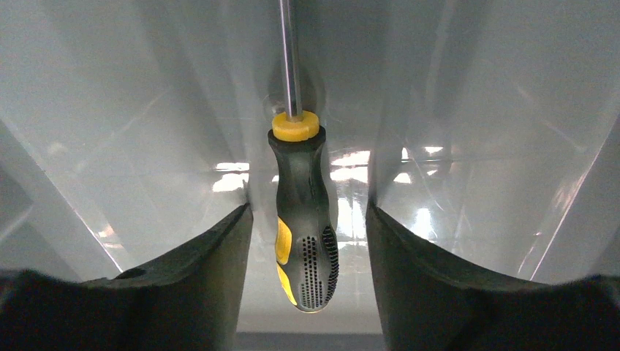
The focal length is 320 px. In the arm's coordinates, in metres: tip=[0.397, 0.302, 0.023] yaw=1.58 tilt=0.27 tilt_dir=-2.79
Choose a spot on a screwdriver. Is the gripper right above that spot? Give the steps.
Screwdriver: pixel (303, 220)
Where the gripper would land: (309, 211)
Error right in the image ≈ 0.000 m
Error up in the image ≈ 0.014 m (measured in the arm's xy plane; from this camera angle, the point appears below the landing spot)
Image right, in the arm's axes = (cos(yaw), sin(yaw)) = (cos(1.58), sin(1.58)) = (-0.009, 1.000)
Image up, in the arm's axes = (-sin(yaw), cos(yaw)) = (-1.000, -0.009)
Move = error right × image right + error up × image up = 0.000 × (-0.009, 1.000) + 0.014 × (-1.000, -0.009) = (-0.014, 0.000) m
New position = tip + move = (0.397, 0.302) + (-0.014, 0.000) = (0.383, 0.302) m
Length of the move = √((-0.014)² + 0.000²) = 0.014 m
Lined up (within 0.02 m)? 0.014 < 0.02, so yes
